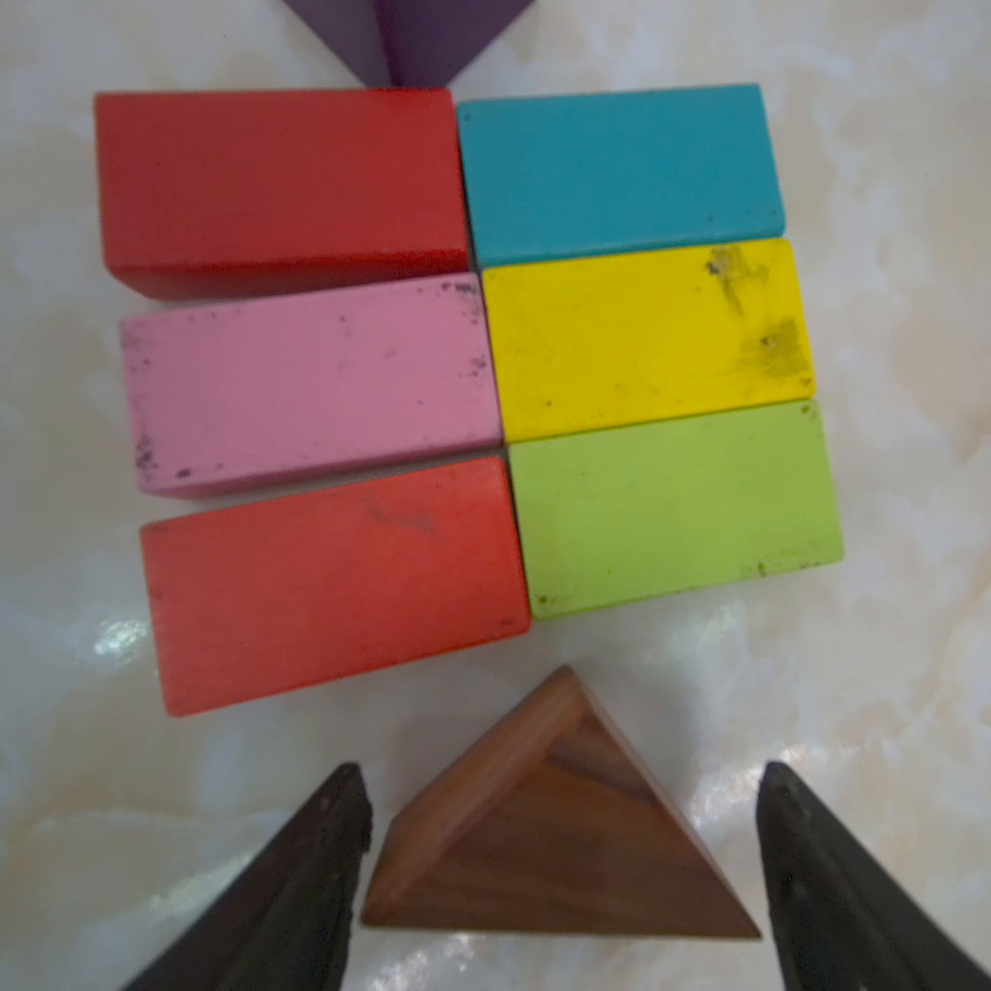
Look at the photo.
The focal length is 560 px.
How far must the arm move sideways so the gripper is aligned with the brown wedge at pixel column 553, row 847? Give it in cm. Just the number. Count right as positive. -0.2
Teleop check — nudging the hand 2 cm forward, would it still be short of the rectangle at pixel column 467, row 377? (yes/no) yes
how much do we translate the arm in the plane normal to the approach direction to target the purple wedge at pixel column 396, row 33
Give it in cm. Just the number. Use signs: + is right and up. -2.9, 10.9
Before approaching the rectangle, how far must I move horizontally and vertically to be lined up? Give it in cm. Just the number. Use signs: + is right and up. -1.7, 6.0
How far must the end effector move forward until its tips are level with the purple wedge at pixel column 396, row 33? Give it in cm. Just the number. 5.5
